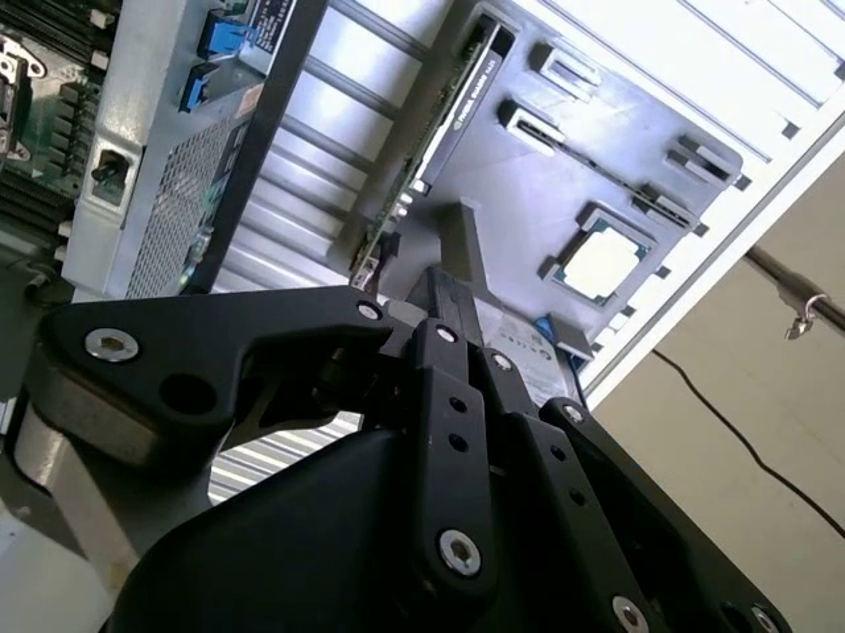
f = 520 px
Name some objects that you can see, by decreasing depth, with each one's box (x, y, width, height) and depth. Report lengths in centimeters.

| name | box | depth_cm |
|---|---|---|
| metal rod | [745, 247, 100, 89] | 51.7 |
| black cable | [24, 281, 46, 29] | 32.9 |
| green circuit board | [4, 37, 96, 161] | 32.1 |
| grey plastic tray | [335, 0, 407, 340] | 31.4 |
| metal server chassis | [62, 0, 265, 301] | 25.1 |
| metal server chassis | [0, 287, 790, 346] | 6.9 |

